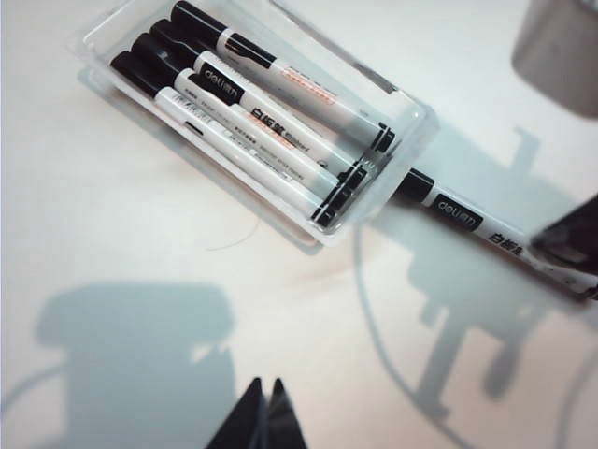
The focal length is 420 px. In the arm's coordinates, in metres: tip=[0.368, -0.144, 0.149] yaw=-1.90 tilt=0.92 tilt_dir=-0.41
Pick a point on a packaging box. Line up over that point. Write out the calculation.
Packaging box: pixel (412, 109)
Where the gripper would land: (256, 402)
Error right in the picture ≈ 0.083 m
Error up in the picture ≈ 0.169 m
Picture right, in the arm's axes = (cos(yaw), sin(yaw)) = (cos(-1.90), sin(-1.90)) = (-0.323, -0.946)
Picture up, in the arm's axes = (-sin(yaw), cos(yaw)) = (0.946, -0.323)
Move = error right × picture right + error up × picture up = 0.083 × (-0.323, -0.946) + 0.169 × (0.946, -0.323) = (0.133, -0.133) m
Target = tip + move = (0.368, -0.144) + (0.133, -0.133) = (0.501, -0.277) m
Distance to move = √(0.133² + (-0.133)²) = 0.188 m
Lined up before moving (within 0.02 m)? 0.188 ≥ 0.02, so no
